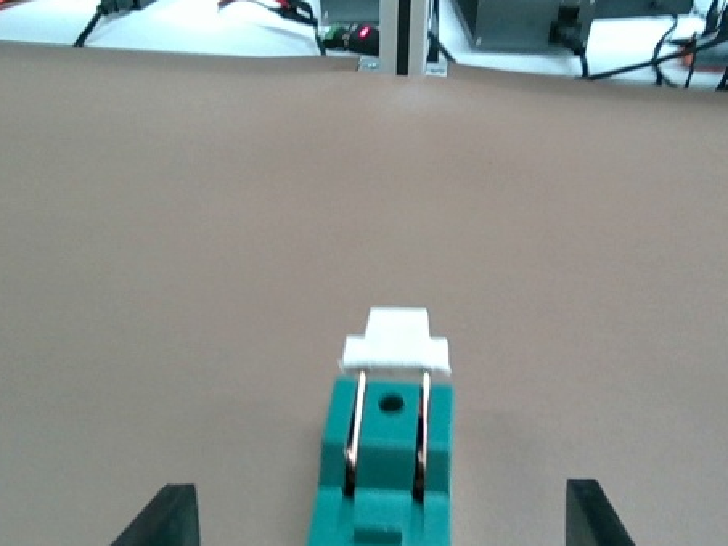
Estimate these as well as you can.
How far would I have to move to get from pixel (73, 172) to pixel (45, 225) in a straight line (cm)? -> 6 centimeters
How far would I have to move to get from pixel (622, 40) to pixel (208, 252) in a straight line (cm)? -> 52 centimeters
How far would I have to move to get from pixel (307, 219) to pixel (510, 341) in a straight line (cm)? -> 14 centimeters
